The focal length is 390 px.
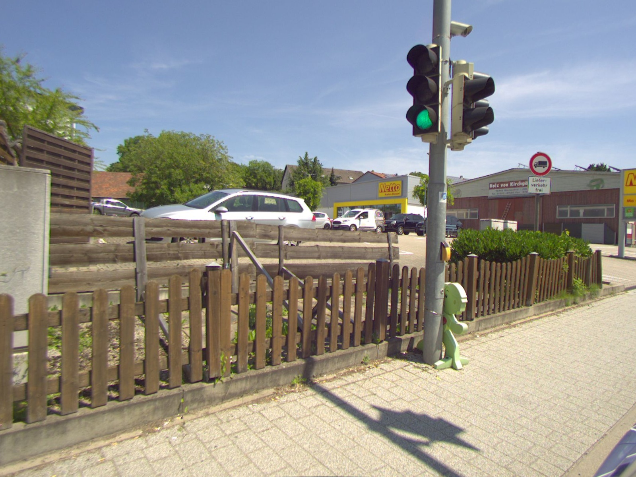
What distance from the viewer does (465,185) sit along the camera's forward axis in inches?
1965

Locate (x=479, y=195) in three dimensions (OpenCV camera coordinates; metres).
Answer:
(19.71, -5.05, 47.67)

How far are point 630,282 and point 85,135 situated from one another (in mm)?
17393

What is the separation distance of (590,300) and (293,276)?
616cm

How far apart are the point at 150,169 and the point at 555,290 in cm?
6577

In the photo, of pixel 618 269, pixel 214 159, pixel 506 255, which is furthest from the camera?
pixel 214 159

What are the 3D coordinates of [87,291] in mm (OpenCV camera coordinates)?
(-2416, 537, 4196)

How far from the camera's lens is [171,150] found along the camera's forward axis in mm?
65252

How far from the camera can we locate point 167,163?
65.1 metres

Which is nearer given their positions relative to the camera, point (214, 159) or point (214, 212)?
point (214, 212)

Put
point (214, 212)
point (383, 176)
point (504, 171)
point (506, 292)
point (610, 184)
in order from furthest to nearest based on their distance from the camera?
point (383, 176), point (504, 171), point (610, 184), point (214, 212), point (506, 292)

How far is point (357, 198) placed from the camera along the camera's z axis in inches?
2174

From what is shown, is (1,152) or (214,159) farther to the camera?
(214,159)

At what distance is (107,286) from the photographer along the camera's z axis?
14.0 ft

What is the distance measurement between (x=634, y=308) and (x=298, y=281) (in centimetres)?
652

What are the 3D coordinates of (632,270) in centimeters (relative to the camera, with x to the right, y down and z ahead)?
(1127, 111, 1392)

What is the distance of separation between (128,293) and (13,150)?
319cm

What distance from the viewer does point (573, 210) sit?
41412 mm

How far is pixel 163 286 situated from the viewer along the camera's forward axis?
4.82m

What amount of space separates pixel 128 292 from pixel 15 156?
3.29m

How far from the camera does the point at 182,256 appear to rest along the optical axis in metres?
4.79

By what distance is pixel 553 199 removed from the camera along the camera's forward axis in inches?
1616

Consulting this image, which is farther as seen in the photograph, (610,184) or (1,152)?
(610,184)
